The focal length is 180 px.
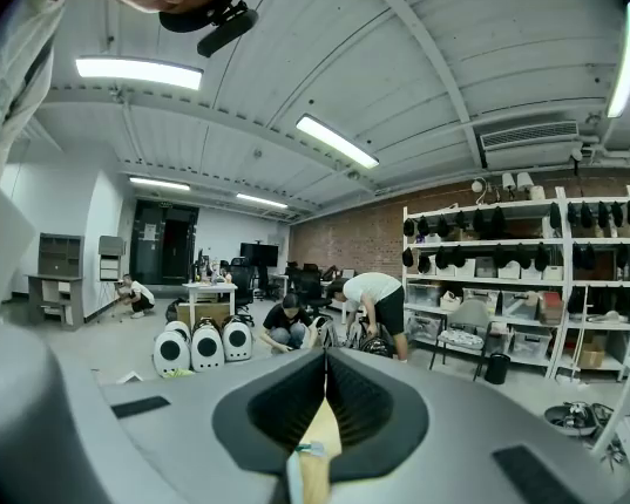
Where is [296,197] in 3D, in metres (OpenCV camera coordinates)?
(-0.491, -1.414, 4.505)

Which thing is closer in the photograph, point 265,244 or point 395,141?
point 395,141

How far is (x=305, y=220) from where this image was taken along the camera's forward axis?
16.833 feet

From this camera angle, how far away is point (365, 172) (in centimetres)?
309.7

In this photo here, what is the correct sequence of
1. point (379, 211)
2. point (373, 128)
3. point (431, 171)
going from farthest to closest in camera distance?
point (379, 211)
point (431, 171)
point (373, 128)

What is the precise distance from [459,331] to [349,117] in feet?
9.01

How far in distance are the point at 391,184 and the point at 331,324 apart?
295.1 cm

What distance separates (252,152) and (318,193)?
6.240 ft

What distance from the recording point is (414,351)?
6.120 feet

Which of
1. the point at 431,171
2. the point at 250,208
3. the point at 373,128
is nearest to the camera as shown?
the point at 373,128

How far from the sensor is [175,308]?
7.042 ft

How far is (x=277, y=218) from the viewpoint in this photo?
5063 millimetres

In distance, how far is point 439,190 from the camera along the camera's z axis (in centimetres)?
247.4

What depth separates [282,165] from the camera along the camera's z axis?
3.09m

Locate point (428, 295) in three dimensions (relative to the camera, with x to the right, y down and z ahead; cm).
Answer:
(144.6, 55.4, 196.7)

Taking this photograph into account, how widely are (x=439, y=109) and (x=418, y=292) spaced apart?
2246mm

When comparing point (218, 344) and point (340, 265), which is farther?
point (340, 265)

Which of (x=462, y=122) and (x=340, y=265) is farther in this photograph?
(x=340, y=265)

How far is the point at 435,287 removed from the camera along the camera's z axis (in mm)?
1907

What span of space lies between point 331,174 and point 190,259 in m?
4.33

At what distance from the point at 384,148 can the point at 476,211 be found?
1.56m

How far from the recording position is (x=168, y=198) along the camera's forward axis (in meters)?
3.85

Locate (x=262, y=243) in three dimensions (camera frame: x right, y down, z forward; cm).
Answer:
(-157.5, -26.6, 520.7)
